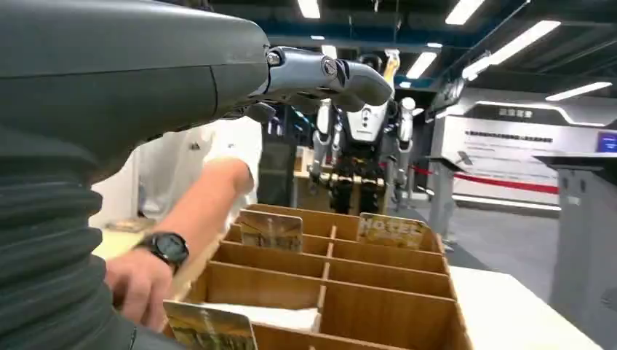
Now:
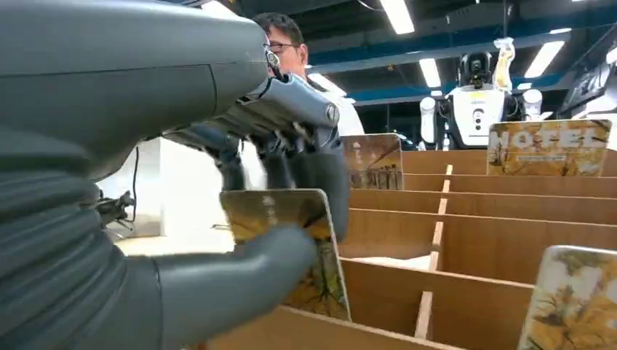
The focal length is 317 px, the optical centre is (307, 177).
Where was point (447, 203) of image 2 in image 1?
[330, 266]
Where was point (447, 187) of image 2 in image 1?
[330, 248]
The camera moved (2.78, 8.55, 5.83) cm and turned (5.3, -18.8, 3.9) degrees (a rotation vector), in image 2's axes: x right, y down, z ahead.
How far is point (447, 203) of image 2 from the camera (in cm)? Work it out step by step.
Same point in image 1: (330, 266)
Lens distortion: small
With the camera's turn undone = (330, 266) rotated by (-5.3, 18.8, -3.9) degrees = (452, 302)
Shift in y = 302 - 203 = 99 px
Pixels from centre = 302 - 177 = 125 px
Depth = (focal length * move down - pixels from centre * move ahead) / shift = (317 * 8.55 - 125 * 5.83) / 99 = (2710.35 - 728.75) / 99 = 1981.6 / 99 = 20.0 cm
